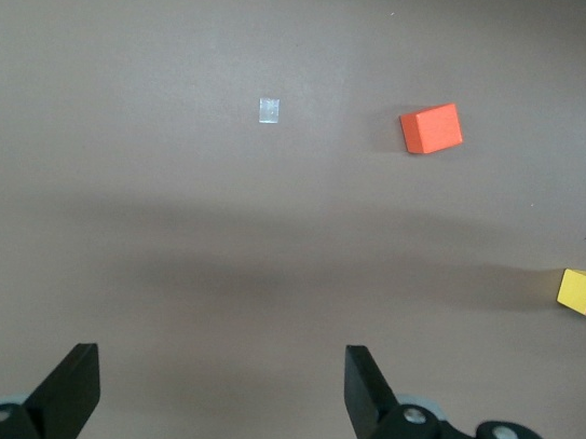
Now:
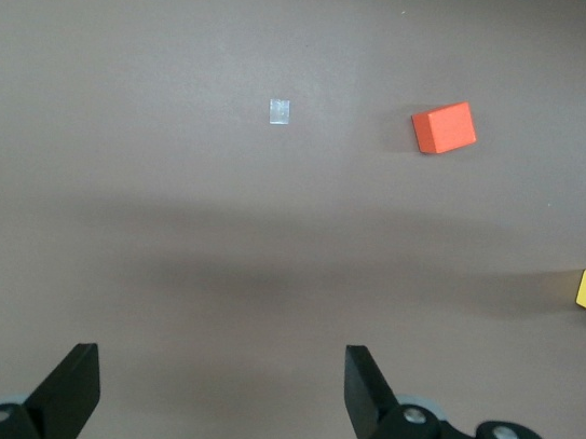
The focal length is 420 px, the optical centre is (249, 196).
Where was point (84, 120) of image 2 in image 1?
[72, 116]
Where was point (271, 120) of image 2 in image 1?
[260, 119]
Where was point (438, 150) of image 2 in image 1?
[425, 150]
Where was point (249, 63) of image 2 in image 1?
[239, 61]
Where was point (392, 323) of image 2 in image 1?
[379, 321]
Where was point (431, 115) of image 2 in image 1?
[418, 116]
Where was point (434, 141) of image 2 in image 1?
[421, 142]
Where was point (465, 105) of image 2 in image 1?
[452, 106]
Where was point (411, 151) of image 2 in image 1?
[399, 151]
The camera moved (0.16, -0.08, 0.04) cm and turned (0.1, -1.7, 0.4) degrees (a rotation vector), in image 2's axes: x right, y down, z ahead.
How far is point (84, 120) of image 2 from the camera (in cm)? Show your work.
Match in image 1: (72, 116)
Lens distortion: small
Corrected for the turn = (72, 116) rotated by (-0.1, 1.7, -0.4) degrees = (86, 119)
Parallax in x = 86 - 84 = 2 px, too small to triangulate
Depth ≈ 52.0 cm
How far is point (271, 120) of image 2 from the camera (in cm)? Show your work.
Match in image 1: (260, 119)
Lens distortion: small
Corrected for the turn = (260, 119) rotated by (-0.1, 1.7, -0.4) degrees = (272, 120)
Parallax in x = 272 - 271 = 1 px, too small to triangulate
Depth ≈ 52.6 cm
